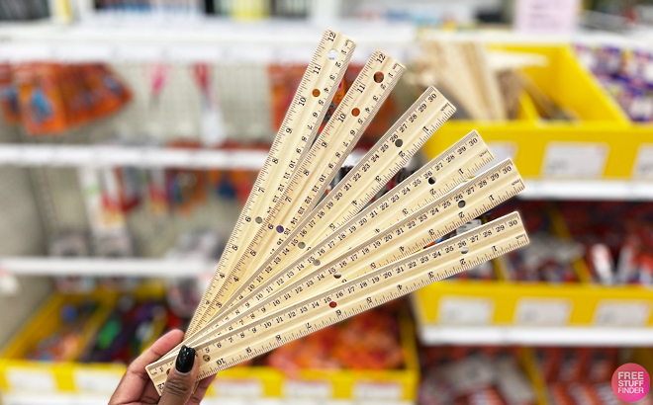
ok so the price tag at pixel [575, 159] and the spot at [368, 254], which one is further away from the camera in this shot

the price tag at pixel [575, 159]

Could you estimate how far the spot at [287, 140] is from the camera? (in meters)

approx. 0.703 meters

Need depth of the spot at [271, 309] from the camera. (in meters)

approx. 0.706 meters

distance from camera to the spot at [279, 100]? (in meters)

approx. 1.278 meters

